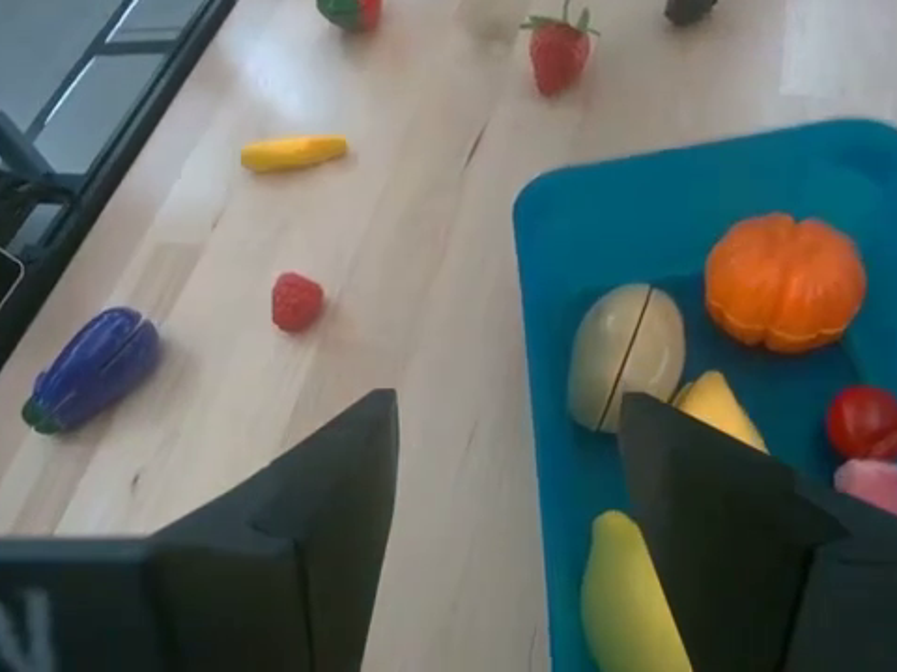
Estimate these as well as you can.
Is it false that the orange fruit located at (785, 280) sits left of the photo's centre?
Yes
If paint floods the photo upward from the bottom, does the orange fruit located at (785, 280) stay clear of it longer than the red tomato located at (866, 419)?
Yes
